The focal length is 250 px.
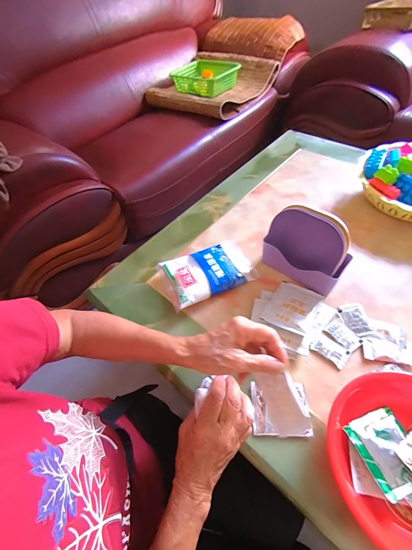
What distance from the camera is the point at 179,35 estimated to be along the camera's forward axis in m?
1.37

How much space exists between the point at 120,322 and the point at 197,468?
20.2 centimetres

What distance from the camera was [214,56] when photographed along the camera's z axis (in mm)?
1263

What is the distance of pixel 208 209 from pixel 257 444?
0.49 m

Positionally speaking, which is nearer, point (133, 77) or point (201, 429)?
point (201, 429)

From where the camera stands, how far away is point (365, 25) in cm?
111.8

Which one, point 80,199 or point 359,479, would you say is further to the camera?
point 80,199

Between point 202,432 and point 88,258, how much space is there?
76.2 centimetres

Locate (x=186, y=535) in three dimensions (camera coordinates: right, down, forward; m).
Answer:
(-0.022, 0.288, 0.277)

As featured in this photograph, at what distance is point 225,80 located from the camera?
1.15 meters

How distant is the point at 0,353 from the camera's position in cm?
23.9

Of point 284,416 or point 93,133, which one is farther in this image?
point 93,133

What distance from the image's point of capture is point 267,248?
0.47 meters

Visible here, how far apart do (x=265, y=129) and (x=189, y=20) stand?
2.726ft

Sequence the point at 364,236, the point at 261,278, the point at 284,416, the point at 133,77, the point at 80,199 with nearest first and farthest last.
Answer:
the point at 284,416, the point at 261,278, the point at 364,236, the point at 80,199, the point at 133,77

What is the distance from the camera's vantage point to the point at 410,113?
37.34 inches

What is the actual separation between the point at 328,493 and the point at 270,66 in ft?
4.85

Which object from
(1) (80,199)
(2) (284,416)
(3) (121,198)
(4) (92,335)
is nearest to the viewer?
(2) (284,416)

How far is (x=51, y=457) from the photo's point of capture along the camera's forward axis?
0.761 feet

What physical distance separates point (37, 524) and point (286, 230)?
45.5 cm

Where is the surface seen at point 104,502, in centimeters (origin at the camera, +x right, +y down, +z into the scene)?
(-10.3, 23.2, 25.6)

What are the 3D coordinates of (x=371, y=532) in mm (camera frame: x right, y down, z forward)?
(172, 267, 261)

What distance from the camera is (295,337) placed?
397mm
